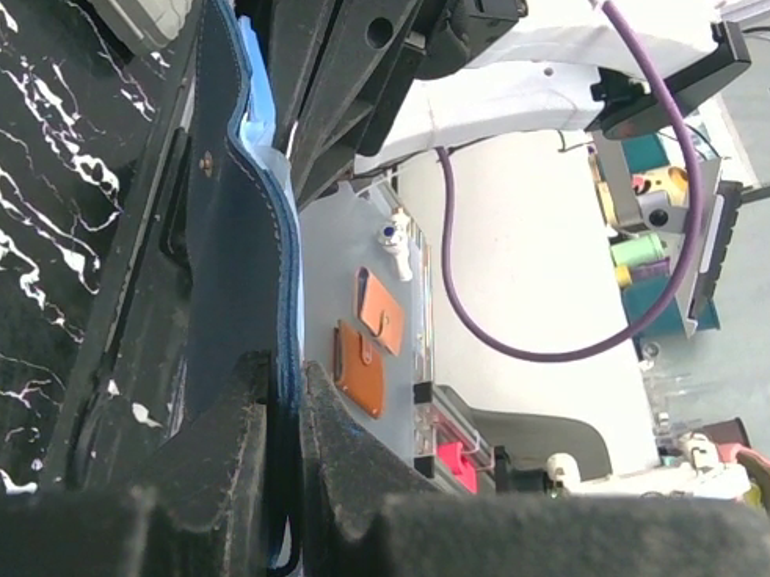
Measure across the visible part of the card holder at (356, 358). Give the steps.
True span ≈ 8.7 cm
Opposite edges: (359, 331), (359, 406)
Span in the image = 406 − 331 = 75 px
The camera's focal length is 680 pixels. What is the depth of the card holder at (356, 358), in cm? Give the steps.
Distance = focal length × true span ÷ span in the image = 680 × 8.7 ÷ 75 = 78.9 cm
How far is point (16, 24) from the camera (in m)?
0.459
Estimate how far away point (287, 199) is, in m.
0.139
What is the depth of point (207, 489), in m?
0.075
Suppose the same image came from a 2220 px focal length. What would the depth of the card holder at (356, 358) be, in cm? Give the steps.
Distance = focal length × true span ÷ span in the image = 2220 × 8.7 ÷ 75 = 257.5 cm
